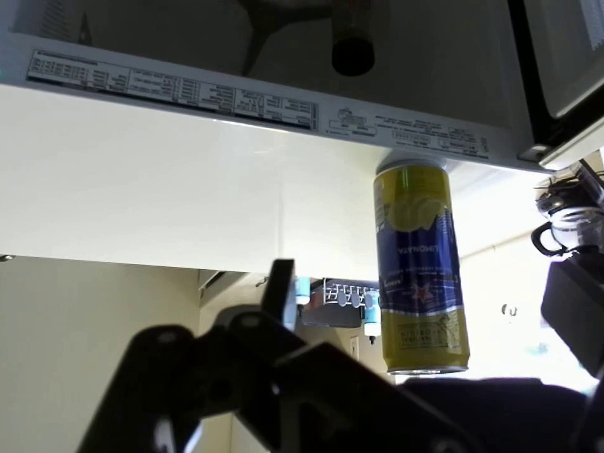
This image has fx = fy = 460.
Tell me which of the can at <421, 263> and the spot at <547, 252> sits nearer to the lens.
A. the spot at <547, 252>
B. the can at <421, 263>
B.
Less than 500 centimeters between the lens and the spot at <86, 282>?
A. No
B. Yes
B.
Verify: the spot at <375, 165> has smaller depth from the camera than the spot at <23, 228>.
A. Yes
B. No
A.
